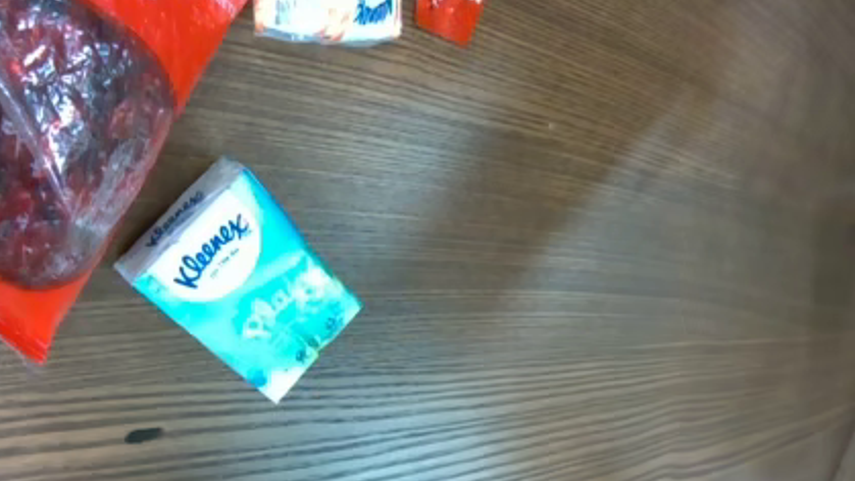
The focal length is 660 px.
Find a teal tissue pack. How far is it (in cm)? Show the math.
Location: (225, 268)
Edges: (169, 207), (319, 352)
Size in the image = √((319 − 169)² + (352 − 207)²) = 209 px
True size ≈ 7.3 cm
Depth = focal length × true size / size in the image = 660 × 7.3 / 209 = 23.1 cm
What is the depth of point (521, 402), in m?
0.394
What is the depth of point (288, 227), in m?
0.224
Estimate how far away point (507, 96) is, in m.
0.304
